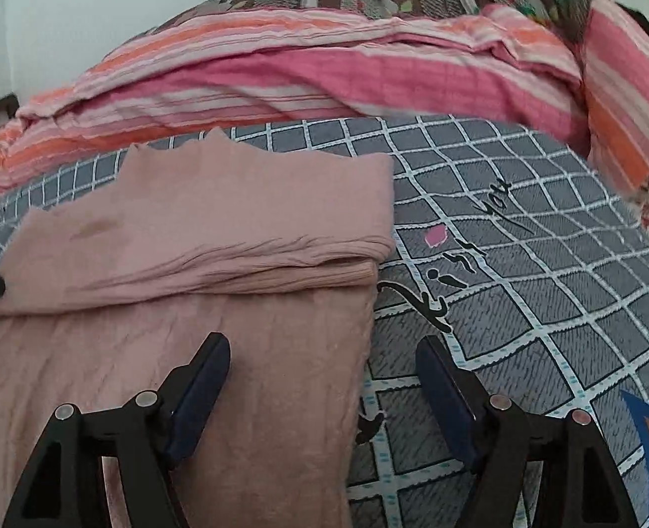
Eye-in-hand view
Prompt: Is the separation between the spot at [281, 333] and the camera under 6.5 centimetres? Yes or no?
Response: no

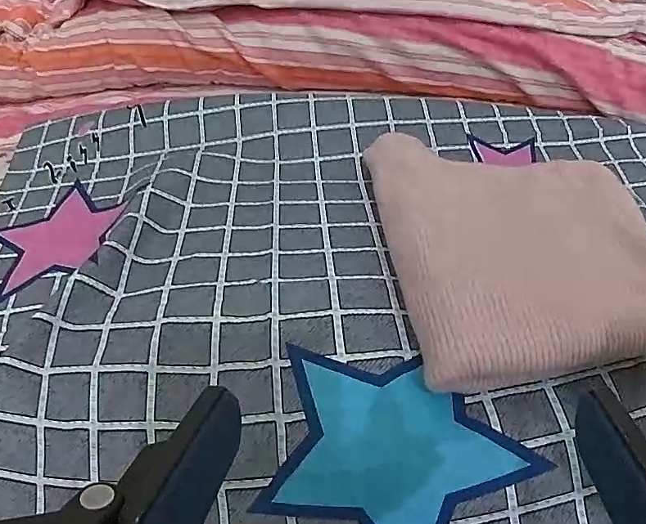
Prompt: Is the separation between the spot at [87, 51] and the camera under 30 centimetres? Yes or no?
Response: no

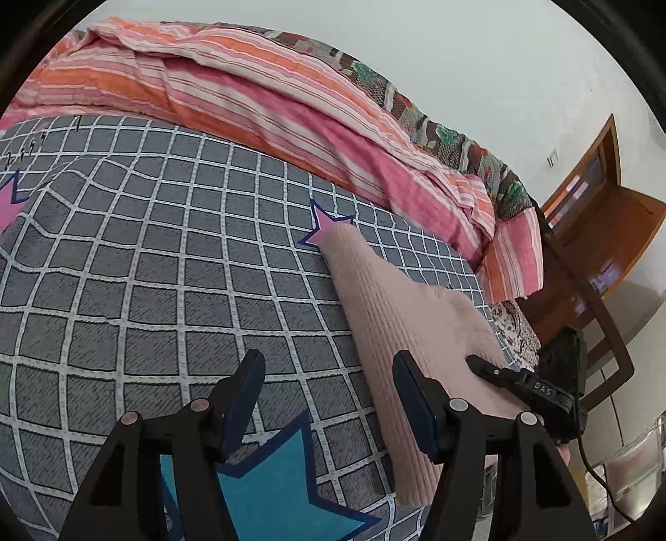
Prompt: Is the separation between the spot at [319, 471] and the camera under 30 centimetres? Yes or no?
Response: yes

